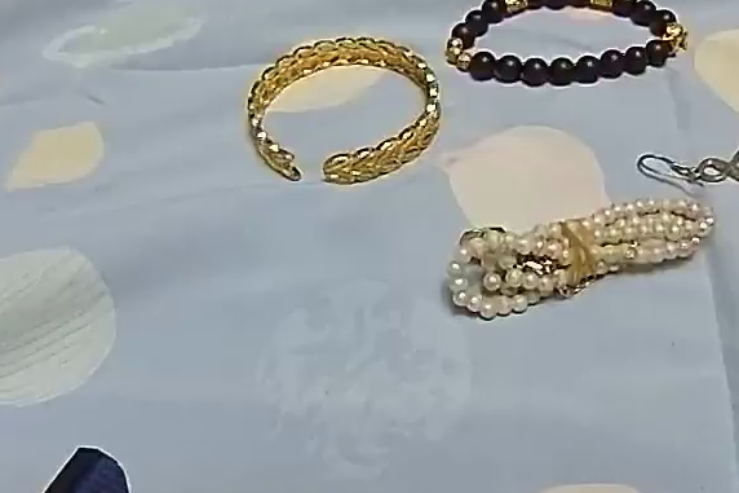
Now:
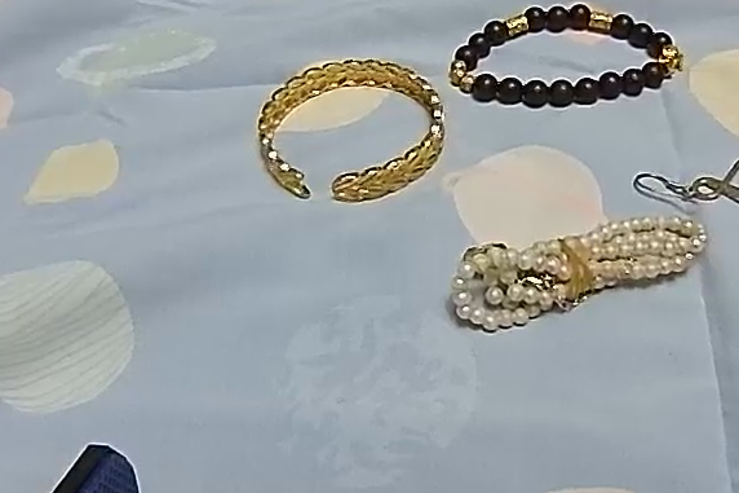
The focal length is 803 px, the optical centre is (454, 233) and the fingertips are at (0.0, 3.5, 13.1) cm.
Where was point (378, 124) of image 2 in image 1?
[372, 103]
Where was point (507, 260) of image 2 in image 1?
[505, 244]
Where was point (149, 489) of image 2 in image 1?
out of view
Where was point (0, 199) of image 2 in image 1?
out of view
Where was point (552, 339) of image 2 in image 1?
[552, 327]
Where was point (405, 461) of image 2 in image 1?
[394, 454]
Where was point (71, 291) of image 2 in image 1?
[50, 278]
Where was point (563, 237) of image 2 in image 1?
[564, 220]
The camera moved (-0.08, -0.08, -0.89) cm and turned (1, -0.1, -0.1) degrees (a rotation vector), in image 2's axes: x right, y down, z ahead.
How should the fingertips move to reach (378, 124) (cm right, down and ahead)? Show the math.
Same point in image 1: (372, 103)
Lens distortion: small
Corrected for the turn = (372, 103) rotated by (-1, 0.1, 0.1) degrees = (374, 117)
Parallax in y = 117 - 124 = -7 px, too small to triangulate
Estimated depth: about 24.9 cm
Right of the camera = (x - centre x) * depth / focal length = (378 - 454) * 24.9 / 803 = -2.4 cm
Down from the camera = (y - centre y) * depth / focal length = (124 - 233) * 24.9 / 803 = -3.4 cm
From the fingertips = (right, down, depth) - fingertips = (-2.4, -3.4, 24.9) - (0.0, 3.5, 13.1) = (-2.4, -6.9, 11.8) cm
Between the fingers? no
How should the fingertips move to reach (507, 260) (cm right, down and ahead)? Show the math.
Same point in image 1: (505, 244)
Lens distortion: small
Corrected for the turn = (505, 244) rotated by (-1, 0.1, 0.1) degrees = (506, 258)
Parallax in y = 258 - 260 = -2 px, too small to triangulate
Estimated depth: about 19.9 cm
Right of the camera = (x - centre x) * depth / focal length = (507 - 454) * 19.9 / 803 = 1.3 cm
Down from the camera = (y - centre y) * depth / focal length = (260 - 233) * 19.9 / 803 = 0.7 cm
From the fingertips = (right, down, depth) - fingertips = (1.3, 0.7, 19.9) - (0.0, 3.5, 13.1) = (1.3, -2.8, 6.8) cm
Between the fingers? no
